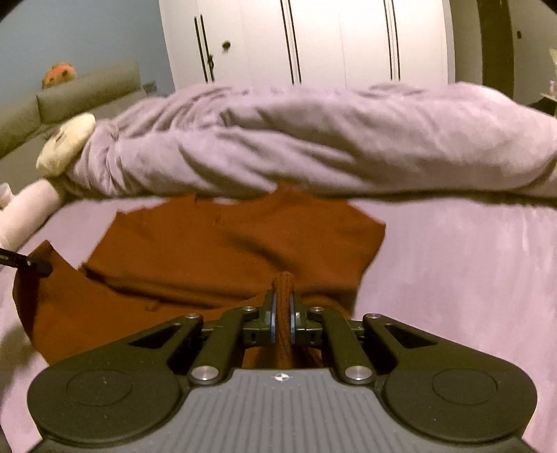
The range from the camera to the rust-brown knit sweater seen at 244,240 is 307 mm.
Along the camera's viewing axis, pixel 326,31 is 1555 mm out.
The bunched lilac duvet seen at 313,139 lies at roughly 402 mm from the camera.
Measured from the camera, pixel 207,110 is 716 mm away.
